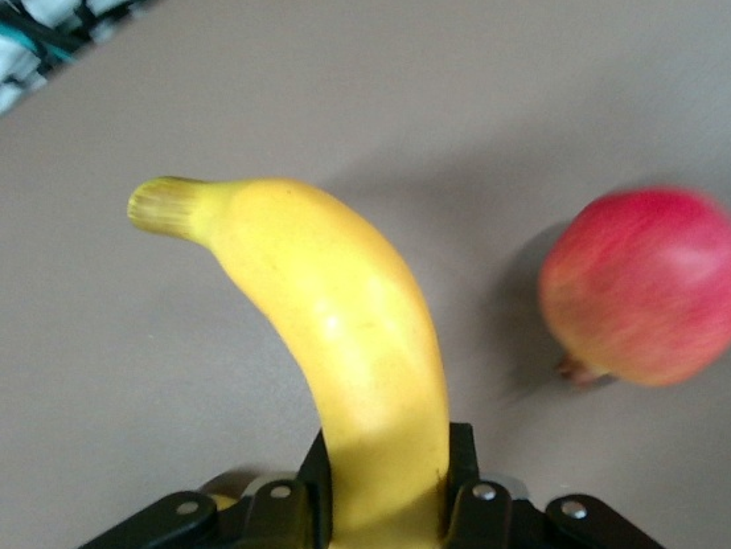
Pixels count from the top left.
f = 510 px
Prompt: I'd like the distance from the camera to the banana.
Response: 0.123 m.

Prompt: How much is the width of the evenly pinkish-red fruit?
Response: 0.079 m.

